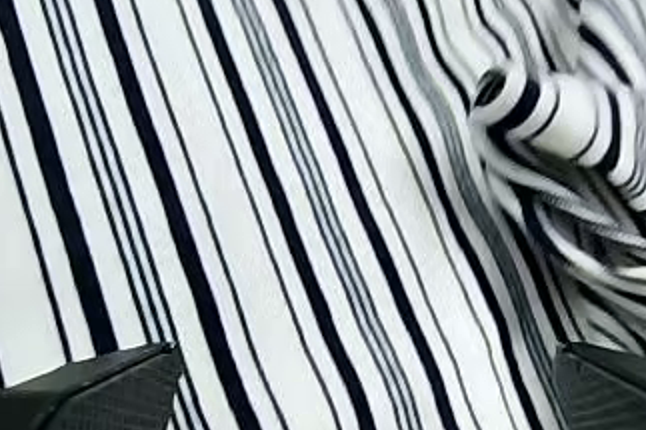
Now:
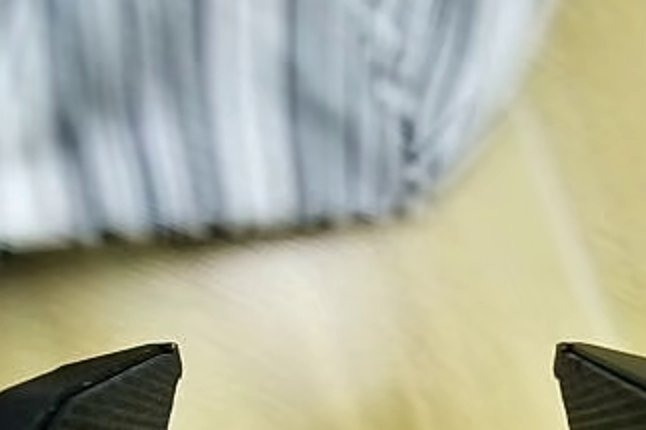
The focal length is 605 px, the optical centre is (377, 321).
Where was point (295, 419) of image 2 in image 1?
out of view
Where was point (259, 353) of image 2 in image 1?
out of view
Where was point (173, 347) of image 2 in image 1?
on the gripper
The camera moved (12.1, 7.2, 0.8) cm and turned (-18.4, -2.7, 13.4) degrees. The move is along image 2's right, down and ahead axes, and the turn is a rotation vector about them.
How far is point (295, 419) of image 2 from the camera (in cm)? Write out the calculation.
Match in image 1: out of view, so can't triangulate
Depth by eye ~ 13.1 cm
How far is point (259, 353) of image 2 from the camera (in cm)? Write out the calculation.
Match in image 1: out of view, so can't triangulate
Depth by eye ~ 13.1 cm
